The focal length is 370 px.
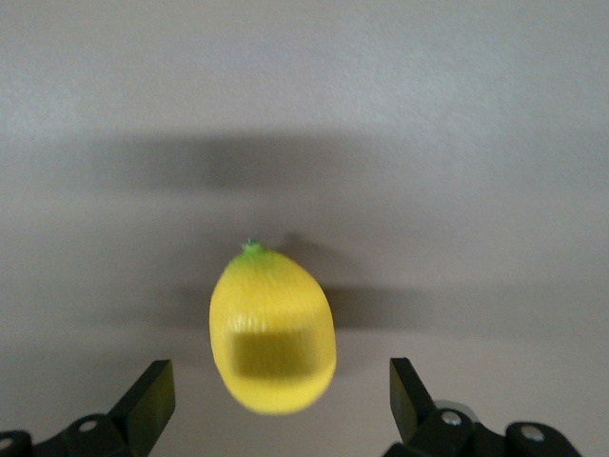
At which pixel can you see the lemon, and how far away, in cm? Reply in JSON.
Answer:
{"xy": [273, 331], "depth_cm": 16.3}

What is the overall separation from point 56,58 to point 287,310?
182 mm

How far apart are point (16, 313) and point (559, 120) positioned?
0.343 meters

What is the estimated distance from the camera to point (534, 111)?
18.6 centimetres

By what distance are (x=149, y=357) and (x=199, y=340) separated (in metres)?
0.038

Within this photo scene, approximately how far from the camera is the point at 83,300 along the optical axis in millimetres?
235

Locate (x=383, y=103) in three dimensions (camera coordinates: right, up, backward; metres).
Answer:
(0.040, 0.066, -0.192)

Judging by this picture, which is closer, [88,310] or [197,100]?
[197,100]

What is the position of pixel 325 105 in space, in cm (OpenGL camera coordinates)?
(1.0, 6.6, -19.4)

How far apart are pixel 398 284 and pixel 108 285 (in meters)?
0.179

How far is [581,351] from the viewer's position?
0.717 feet

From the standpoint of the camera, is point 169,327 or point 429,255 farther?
point 169,327

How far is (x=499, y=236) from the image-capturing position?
8.09 inches

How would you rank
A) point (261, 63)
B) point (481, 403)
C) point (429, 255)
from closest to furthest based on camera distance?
1. point (261, 63)
2. point (429, 255)
3. point (481, 403)

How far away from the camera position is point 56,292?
23.4cm

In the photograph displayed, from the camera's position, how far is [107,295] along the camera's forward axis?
0.763ft

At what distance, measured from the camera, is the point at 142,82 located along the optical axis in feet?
0.644

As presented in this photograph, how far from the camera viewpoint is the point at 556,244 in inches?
8.00
